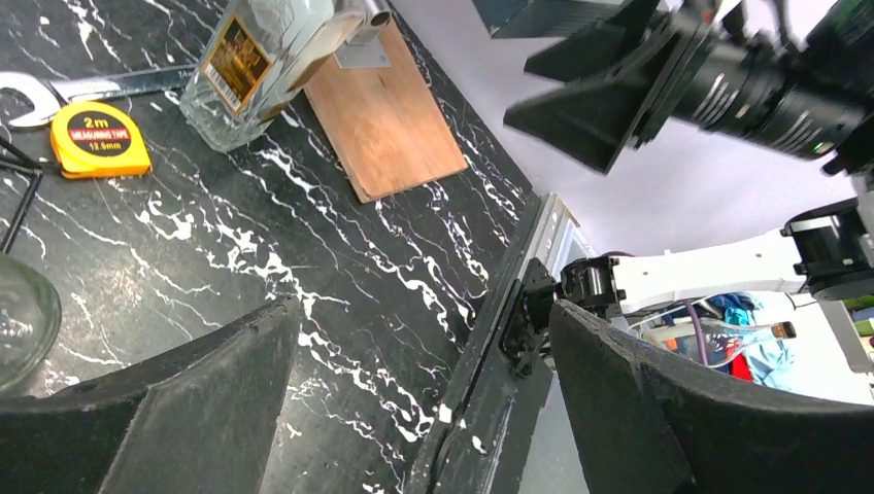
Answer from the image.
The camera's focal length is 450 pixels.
The TCP must translate sideways to align with the yellow tape measure, by 24.7 centimetres left.
Ignoring sideways offset, the yellow tape measure is ahead of the fingertips along the tool axis by 19.2 centimetres.
